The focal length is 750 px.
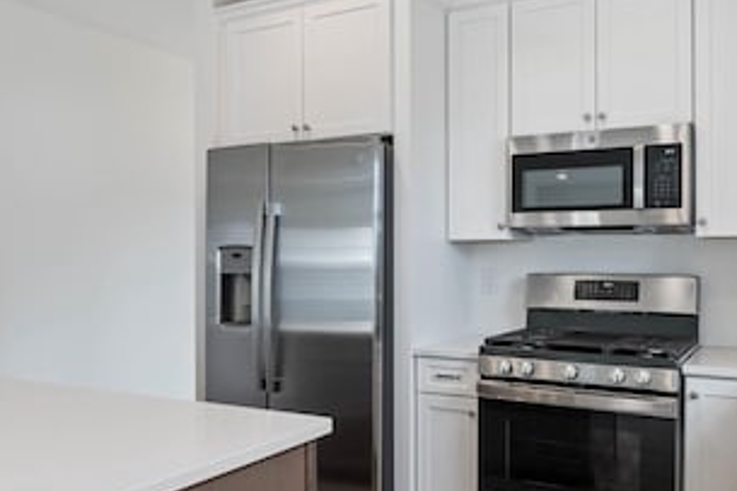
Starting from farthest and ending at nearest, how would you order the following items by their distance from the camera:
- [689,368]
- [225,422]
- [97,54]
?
[97,54], [689,368], [225,422]

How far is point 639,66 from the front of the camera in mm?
2935

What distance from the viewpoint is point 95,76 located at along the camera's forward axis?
4804mm

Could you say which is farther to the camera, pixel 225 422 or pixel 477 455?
pixel 477 455

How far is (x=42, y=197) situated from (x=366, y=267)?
2.37 metres

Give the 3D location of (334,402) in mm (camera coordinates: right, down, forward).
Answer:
(-135, 654, 3077)

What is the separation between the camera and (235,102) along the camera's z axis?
3.58m

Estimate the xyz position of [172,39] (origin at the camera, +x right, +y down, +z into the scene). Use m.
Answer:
(-1.27, -1.33, 5.08)

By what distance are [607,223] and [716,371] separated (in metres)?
0.72

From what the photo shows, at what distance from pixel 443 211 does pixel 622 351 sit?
3.41ft

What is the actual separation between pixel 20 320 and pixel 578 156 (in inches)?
124

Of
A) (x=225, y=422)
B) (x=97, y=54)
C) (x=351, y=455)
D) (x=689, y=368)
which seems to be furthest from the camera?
(x=97, y=54)

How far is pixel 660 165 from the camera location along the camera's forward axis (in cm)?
285

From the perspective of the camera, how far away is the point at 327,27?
333cm

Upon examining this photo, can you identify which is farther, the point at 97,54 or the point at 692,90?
the point at 97,54

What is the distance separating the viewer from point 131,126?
5049 millimetres

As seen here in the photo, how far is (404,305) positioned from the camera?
309cm

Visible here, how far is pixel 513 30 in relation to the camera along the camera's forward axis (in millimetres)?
3227

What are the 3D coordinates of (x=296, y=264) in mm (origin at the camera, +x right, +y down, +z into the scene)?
(-298, 87, 3165)

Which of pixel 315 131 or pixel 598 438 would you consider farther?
pixel 315 131

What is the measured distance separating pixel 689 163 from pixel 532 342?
901 millimetres

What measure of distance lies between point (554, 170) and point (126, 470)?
87.9 inches

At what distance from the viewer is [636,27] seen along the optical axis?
294cm
